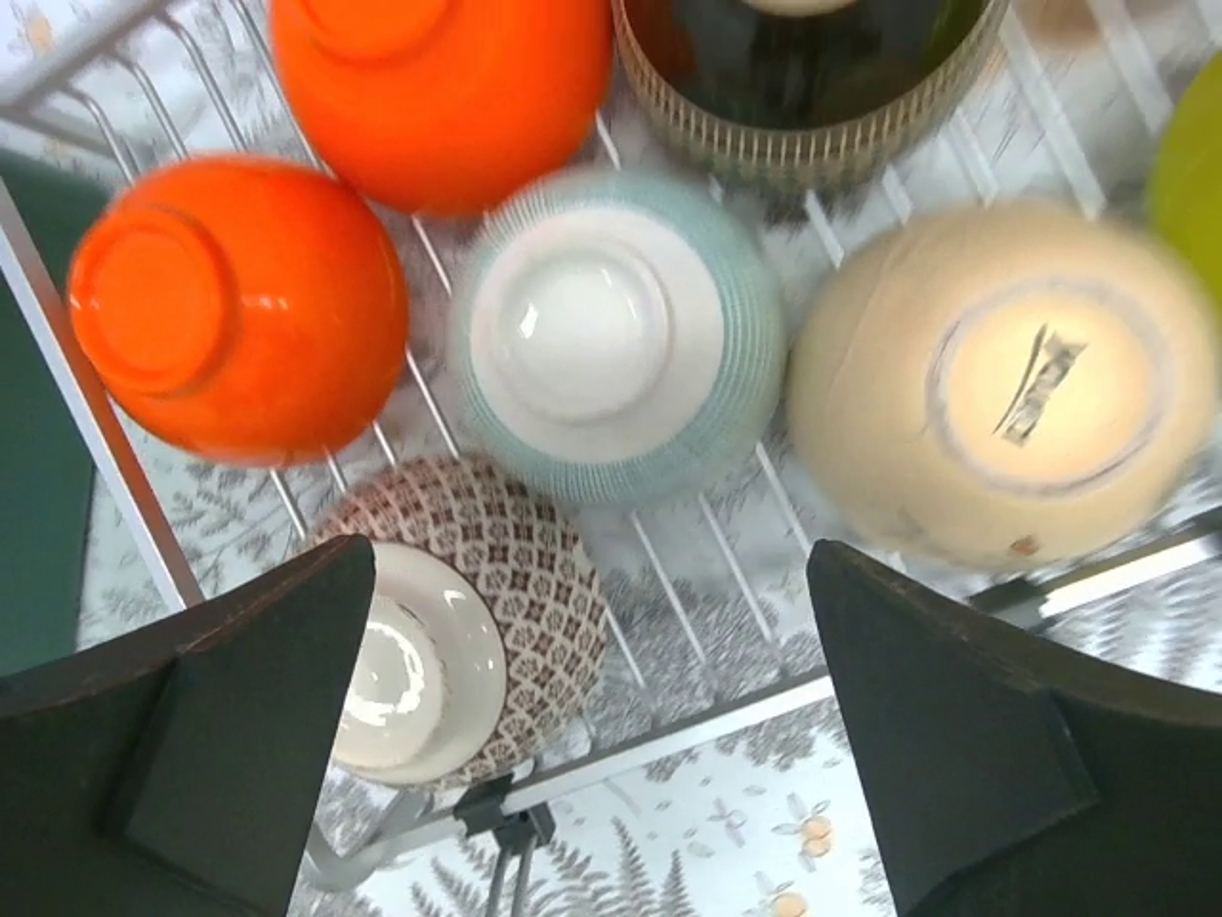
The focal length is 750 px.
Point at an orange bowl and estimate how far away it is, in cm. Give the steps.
Location: (239, 291)
Endpoints: (238, 157), (238, 463)
Size in the image = 463 - 157 = 306 px
Real size ~ 9.6 cm
Distance from the camera = focal length * real size / size in the image = 750 * 9.6 / 306 = 23.5 cm
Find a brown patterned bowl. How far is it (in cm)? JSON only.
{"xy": [516, 553], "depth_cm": 23.3}
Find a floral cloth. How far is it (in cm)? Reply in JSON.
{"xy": [749, 826], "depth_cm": 30.2}
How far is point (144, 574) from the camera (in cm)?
35.2
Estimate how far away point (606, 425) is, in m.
0.201
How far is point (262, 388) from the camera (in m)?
0.224
